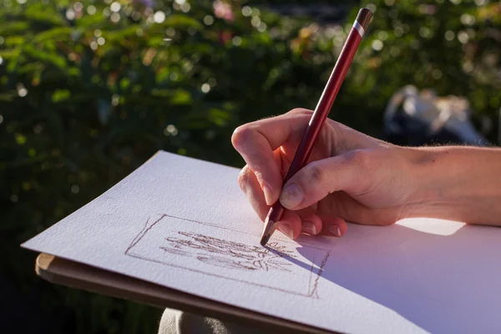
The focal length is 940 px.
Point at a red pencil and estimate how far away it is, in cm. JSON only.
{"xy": [321, 113], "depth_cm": 60.9}
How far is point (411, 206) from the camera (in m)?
0.658
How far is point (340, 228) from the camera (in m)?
0.614
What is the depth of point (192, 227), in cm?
59.0
